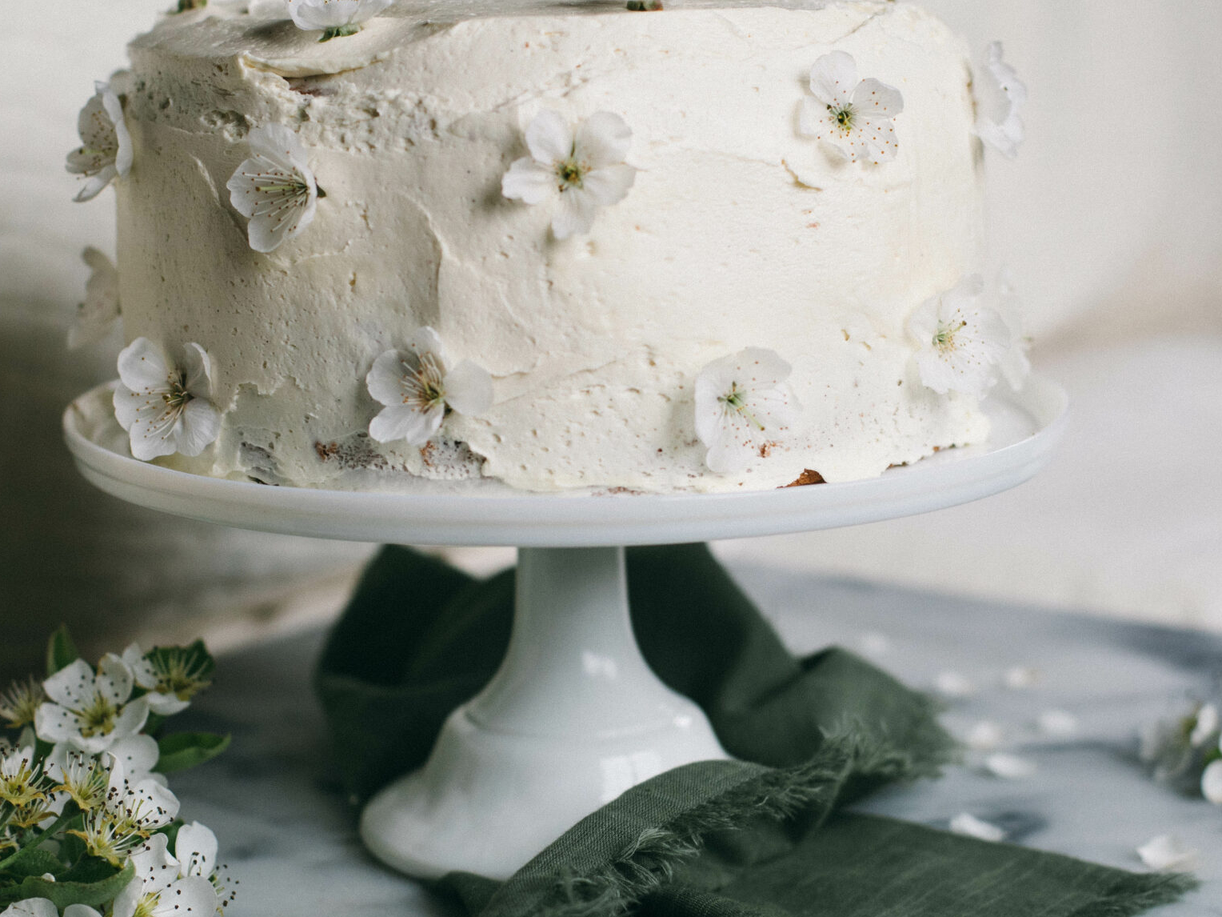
What's the distance between the blossom sprig with leaves at (39, 837) and the white frosted cake at (549, 241)? Reply in plain English. Roughly 17.5 centimeters in a straight line.
From the image, estimate how long the white cake stand at (565, 620) really is. Reply in plain English. I'd say 24.1 centimeters.
